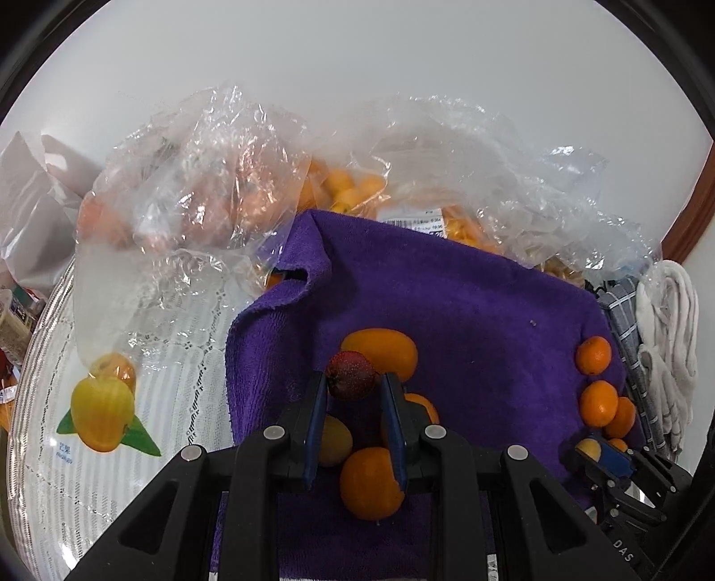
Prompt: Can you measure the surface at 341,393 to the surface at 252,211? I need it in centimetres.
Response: 12.8 cm

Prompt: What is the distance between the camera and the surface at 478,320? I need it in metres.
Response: 0.203 m

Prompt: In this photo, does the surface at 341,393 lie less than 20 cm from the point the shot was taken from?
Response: Yes

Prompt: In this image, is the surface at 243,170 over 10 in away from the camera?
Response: No

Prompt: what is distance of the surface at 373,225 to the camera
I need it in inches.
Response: 7.4 in

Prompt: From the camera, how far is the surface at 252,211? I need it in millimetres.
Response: 165 mm

